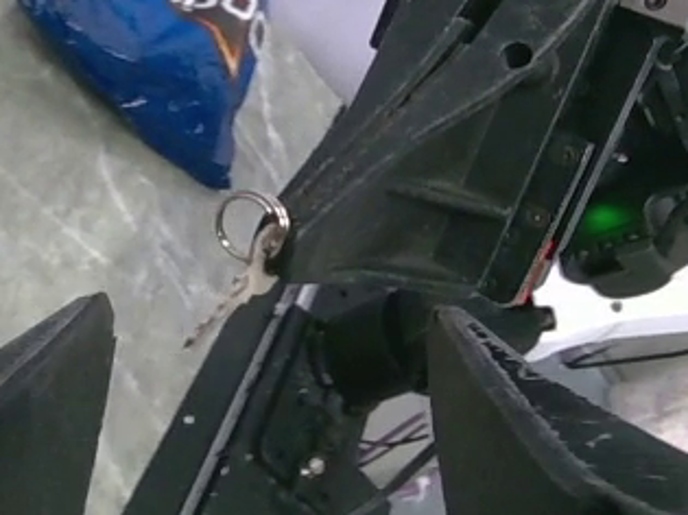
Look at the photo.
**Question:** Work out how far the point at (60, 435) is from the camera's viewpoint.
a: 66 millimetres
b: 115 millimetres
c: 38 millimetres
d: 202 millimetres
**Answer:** b

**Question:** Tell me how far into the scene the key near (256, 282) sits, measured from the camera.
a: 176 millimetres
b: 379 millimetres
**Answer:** a

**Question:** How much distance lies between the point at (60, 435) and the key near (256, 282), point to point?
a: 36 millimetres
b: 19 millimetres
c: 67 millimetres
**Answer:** c

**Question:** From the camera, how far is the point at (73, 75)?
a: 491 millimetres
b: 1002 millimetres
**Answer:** a

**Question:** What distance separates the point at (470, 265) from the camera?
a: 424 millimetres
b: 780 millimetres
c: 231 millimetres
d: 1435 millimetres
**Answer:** c

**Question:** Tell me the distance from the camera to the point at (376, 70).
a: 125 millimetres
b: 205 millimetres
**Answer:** b

